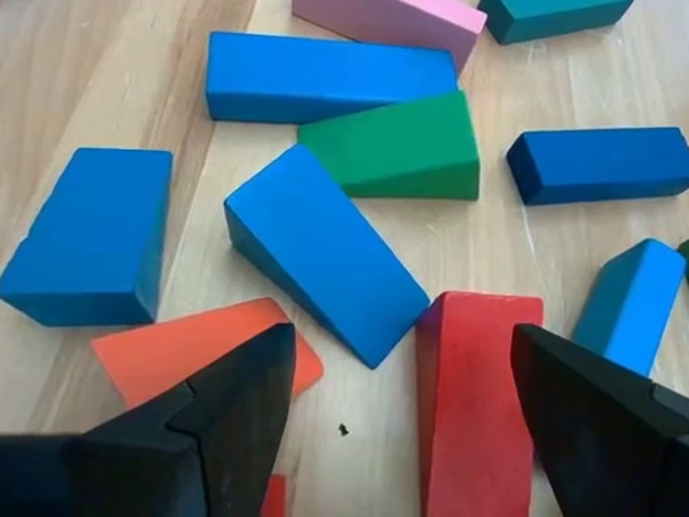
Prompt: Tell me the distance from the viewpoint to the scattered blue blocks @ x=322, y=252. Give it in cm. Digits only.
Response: 13.3

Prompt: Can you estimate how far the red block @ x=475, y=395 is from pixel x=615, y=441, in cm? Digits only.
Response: 5.4

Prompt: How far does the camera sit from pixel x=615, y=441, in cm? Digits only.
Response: 6.8

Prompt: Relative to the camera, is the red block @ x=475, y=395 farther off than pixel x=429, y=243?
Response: Nope

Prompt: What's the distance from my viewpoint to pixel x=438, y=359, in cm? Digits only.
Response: 12.2

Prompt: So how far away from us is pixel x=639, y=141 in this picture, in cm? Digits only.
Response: 17.3

